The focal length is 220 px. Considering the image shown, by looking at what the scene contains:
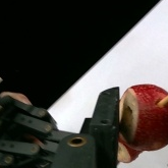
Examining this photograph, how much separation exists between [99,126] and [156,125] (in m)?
0.025

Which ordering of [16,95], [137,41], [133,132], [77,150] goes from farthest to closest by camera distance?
[137,41], [16,95], [133,132], [77,150]

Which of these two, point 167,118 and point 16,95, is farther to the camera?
point 16,95

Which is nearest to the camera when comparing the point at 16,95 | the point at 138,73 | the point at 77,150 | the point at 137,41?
the point at 77,150

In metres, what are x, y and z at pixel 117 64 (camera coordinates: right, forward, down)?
(0.067, 0.436, -0.038)

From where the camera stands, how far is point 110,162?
7.1 centimetres

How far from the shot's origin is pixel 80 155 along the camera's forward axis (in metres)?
0.062

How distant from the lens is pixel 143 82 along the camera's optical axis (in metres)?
0.326

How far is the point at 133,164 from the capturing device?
238 mm

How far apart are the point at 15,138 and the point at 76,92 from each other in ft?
0.904

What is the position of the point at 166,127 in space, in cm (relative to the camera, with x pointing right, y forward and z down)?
(3.2, 8.2, 1.7)

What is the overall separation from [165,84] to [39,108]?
0.163m

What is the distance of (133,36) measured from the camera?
1.539ft

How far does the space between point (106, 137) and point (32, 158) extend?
13.8 centimetres

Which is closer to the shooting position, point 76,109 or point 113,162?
point 113,162

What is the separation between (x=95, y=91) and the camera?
43.4 centimetres

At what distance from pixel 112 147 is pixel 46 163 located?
13.6 centimetres

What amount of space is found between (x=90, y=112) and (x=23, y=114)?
177mm

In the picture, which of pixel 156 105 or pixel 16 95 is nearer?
pixel 156 105

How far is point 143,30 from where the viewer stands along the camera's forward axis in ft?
1.491

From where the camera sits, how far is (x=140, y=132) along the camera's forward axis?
8.4cm

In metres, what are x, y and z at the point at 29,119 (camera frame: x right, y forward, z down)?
(-0.050, 0.221, 0.034)

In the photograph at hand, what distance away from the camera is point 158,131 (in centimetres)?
8.2
